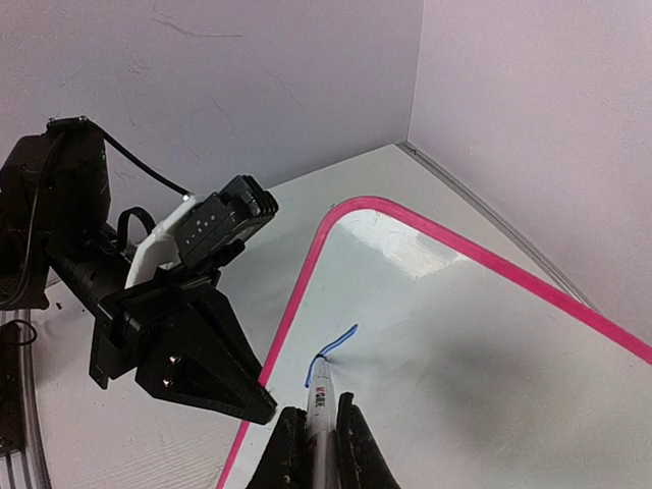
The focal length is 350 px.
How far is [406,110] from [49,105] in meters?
0.593

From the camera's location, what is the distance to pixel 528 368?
0.405 ft

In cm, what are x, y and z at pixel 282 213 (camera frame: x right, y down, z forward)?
(-5.4, -4.7, 52.7)

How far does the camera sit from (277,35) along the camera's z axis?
417 millimetres

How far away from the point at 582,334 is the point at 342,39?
0.500m

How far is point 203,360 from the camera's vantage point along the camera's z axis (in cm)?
17.8

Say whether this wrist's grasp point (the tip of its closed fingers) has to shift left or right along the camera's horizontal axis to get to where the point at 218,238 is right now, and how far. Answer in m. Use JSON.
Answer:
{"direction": "left", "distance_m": 0.050}

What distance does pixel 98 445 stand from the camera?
0.970 ft

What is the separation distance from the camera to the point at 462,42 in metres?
0.456

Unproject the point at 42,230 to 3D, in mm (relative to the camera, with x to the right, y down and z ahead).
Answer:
(-167, -8, 166)

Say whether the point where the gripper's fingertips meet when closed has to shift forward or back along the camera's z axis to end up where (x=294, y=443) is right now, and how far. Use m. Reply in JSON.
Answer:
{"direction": "back", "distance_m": 0.024}

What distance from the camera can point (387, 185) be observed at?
1.868ft

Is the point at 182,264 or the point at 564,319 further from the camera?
the point at 182,264

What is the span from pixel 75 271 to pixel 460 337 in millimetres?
227

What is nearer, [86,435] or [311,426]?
[311,426]

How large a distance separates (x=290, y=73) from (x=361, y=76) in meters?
0.128

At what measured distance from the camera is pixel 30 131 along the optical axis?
1.054ft

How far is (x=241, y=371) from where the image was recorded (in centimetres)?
18.4

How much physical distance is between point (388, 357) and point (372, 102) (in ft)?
1.710

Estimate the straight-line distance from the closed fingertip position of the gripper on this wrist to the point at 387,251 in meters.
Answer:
0.077

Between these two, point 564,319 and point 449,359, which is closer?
point 564,319

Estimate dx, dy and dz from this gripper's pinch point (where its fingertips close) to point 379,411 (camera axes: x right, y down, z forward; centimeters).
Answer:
(2.8, 3.2, 6.6)

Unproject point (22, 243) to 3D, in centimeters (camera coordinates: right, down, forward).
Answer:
(-19.0, 0.0, 17.0)

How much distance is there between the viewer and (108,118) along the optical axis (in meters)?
0.374

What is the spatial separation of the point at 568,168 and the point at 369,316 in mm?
420

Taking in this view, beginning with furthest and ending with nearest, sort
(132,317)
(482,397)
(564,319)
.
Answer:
(132,317) → (482,397) → (564,319)

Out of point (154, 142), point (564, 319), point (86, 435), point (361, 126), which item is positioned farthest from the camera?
point (361, 126)
